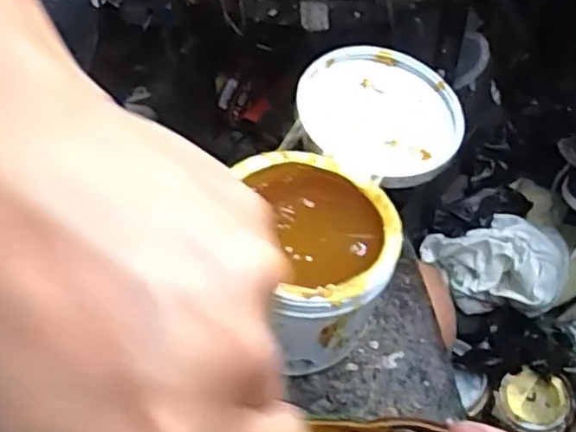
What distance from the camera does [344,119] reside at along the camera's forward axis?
427 millimetres

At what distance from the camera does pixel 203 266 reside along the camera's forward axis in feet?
0.523

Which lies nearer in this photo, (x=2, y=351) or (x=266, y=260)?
(x=2, y=351)

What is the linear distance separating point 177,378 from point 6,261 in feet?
0.144

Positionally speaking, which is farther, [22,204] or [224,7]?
[224,7]

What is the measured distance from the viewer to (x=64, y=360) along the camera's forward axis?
0.146m

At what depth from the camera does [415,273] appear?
452 millimetres

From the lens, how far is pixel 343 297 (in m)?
0.323

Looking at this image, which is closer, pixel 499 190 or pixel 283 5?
pixel 283 5

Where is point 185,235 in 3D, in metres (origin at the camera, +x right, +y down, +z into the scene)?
(-0.024, 0.005, 0.161)

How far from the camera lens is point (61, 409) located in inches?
5.74

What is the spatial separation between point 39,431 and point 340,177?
0.860ft

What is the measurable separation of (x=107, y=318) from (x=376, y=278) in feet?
0.667

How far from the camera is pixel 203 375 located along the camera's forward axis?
15.1 cm

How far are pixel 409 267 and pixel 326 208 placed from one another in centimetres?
10.1

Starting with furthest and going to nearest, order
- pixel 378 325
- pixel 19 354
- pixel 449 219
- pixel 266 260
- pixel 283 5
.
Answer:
1. pixel 449 219
2. pixel 283 5
3. pixel 378 325
4. pixel 266 260
5. pixel 19 354

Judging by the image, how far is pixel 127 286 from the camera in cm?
15.0

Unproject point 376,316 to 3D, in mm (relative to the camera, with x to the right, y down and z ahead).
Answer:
(58, 66, 421)

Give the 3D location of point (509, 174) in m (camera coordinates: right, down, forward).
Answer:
(0.307, -0.058, 0.870)

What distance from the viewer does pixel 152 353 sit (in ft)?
0.485

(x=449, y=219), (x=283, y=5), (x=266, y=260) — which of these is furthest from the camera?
(x=449, y=219)

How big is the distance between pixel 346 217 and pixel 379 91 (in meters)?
0.108

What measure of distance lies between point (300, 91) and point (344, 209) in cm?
9.4
